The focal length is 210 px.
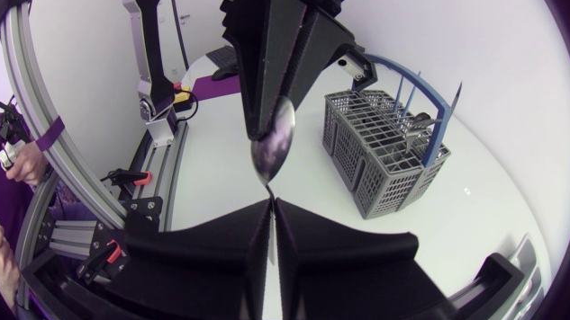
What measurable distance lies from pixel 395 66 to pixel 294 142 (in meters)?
0.28

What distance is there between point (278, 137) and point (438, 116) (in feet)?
0.72

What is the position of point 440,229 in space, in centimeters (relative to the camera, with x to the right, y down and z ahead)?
(28.6, 13.1, 27.9)

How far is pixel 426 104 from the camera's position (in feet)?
1.94

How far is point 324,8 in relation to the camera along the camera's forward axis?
103 mm

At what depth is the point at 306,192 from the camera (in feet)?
1.20

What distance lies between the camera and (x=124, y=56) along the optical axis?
1.34 meters

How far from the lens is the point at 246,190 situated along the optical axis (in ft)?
1.23

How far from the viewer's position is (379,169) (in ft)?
0.81

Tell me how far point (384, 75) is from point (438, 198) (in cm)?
64.1

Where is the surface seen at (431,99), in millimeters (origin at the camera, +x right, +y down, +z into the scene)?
(177, -70, 191)

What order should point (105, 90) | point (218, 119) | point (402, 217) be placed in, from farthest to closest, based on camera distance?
point (105, 90), point (218, 119), point (402, 217)

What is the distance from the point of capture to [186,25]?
203.5cm

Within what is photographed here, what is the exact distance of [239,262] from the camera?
0.130 feet

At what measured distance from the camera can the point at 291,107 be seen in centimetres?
8.3

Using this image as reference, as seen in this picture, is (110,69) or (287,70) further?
(110,69)

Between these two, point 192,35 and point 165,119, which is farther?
point 192,35

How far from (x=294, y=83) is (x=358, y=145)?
0.23m

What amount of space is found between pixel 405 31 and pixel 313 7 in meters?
0.89

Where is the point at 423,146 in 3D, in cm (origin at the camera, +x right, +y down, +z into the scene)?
(21.1, -1.7, 25.9)

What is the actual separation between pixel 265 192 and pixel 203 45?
8.813ft

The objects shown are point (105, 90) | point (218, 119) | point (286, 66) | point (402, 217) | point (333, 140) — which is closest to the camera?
point (286, 66)

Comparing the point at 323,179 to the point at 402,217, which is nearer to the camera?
the point at 402,217
